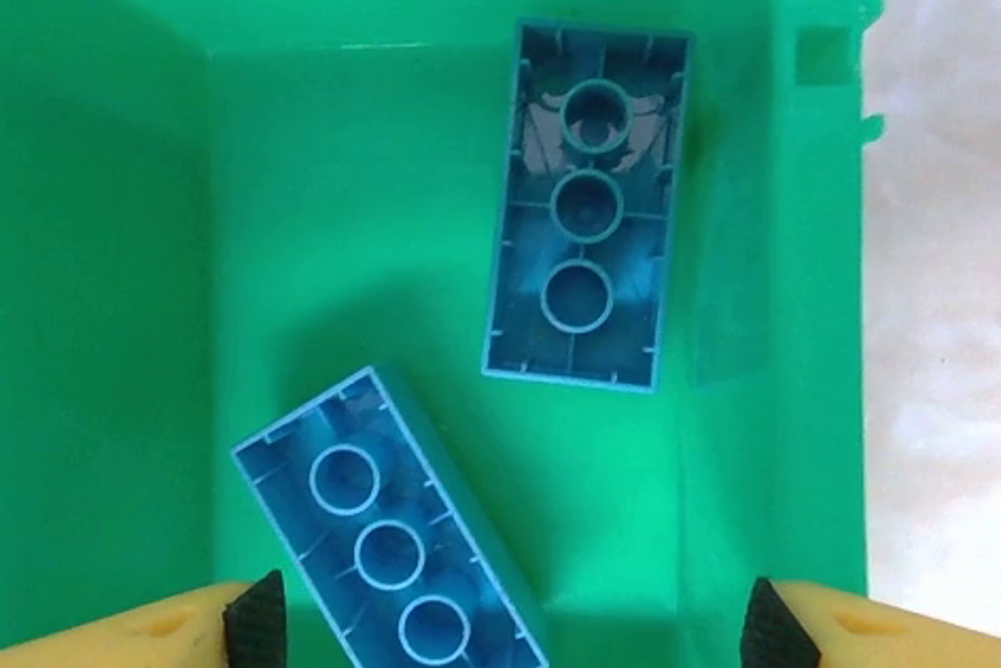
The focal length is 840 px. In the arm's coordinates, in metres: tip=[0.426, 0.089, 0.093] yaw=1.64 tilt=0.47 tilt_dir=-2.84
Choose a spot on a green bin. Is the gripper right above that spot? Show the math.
Green bin: pixel (64, 215)
Spot straight below the gripper: (553, 481)
Gap right in the image ≈ -0.071 m
Gap up in the image ≈ 0.050 m
Image right, in the arm's axes = (cos(yaw), sin(yaw)) = (cos(1.64), sin(1.64)) = (-0.069, 0.998)
Image up, in the arm's axes = (-sin(yaw), cos(yaw)) = (-0.998, -0.069)
Move = gap right × image right + gap up × image up = -0.071 × (-0.069, 0.998) + 0.050 × (-0.998, -0.069) = (-0.045, -0.074) m
Target = tip + move = (0.426, 0.089) + (-0.045, -0.074) = (0.381, 0.015) m
Distance to move = √((-0.045)² + (-0.074)²) = 0.087 m
Lined up (within 0.02 m)? 0.087 ≥ 0.02, so no
